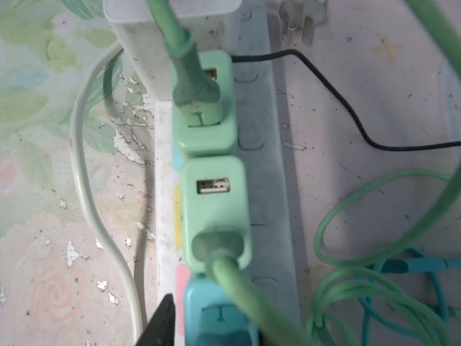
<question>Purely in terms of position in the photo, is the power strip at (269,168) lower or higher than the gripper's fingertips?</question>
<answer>In the photo, the power strip at (269,168) appears higher than the gripper's fingertips.</answer>
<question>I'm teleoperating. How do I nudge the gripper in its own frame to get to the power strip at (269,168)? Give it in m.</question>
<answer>In gripper coordinates, the offset from the fingertips to the power strip at (269,168) is 0.04 metres right, 0.04 metres up and 0.05 metres forward.</answer>
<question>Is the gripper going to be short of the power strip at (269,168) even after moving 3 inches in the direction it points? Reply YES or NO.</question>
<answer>NO.</answer>
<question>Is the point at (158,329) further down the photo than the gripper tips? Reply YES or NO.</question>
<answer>YES.</answer>
